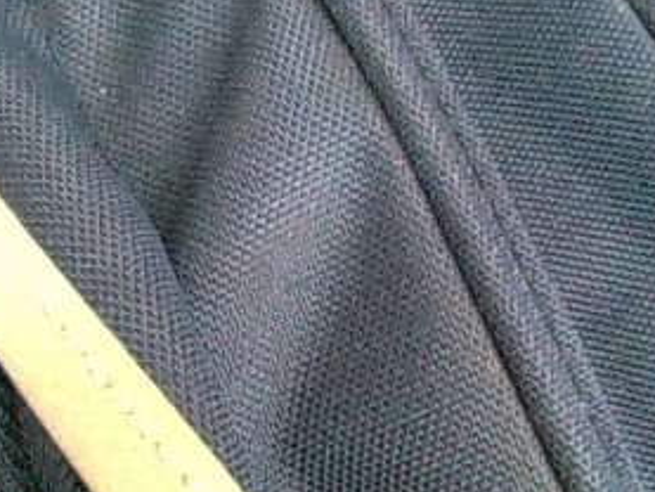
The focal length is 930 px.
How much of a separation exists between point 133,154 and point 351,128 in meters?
0.023

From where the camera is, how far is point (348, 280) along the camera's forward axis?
0.098 meters

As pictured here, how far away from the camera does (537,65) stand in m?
0.112

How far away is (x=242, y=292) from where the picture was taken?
0.307 ft

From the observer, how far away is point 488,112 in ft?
0.366

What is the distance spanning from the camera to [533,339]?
0.096 metres

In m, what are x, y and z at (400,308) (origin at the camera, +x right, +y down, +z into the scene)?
(0.008, 0.007, 0.097)

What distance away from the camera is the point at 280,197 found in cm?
9.6

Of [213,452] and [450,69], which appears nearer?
[213,452]

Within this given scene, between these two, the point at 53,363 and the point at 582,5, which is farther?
the point at 582,5

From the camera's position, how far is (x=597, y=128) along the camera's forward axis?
0.363 feet

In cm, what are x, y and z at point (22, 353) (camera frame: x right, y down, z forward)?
(-2.5, 0.9, 7.5)

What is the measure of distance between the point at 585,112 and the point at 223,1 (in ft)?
0.144

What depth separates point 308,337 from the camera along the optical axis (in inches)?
3.77

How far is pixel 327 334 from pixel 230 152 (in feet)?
0.070

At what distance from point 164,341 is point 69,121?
0.082ft

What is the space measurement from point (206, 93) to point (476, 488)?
1.94 inches

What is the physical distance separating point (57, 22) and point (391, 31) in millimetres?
36

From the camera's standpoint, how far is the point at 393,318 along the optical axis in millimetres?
97

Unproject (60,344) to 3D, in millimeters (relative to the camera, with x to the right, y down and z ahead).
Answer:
(-22, 8, 75)
